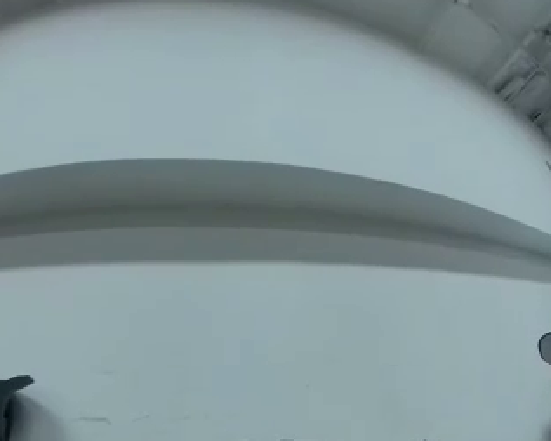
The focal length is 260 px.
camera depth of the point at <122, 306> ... 486 mm
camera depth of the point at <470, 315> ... 696 mm
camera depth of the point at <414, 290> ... 686 mm
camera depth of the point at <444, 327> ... 643 mm
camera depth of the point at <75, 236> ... 555 mm
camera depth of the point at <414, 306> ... 655 mm
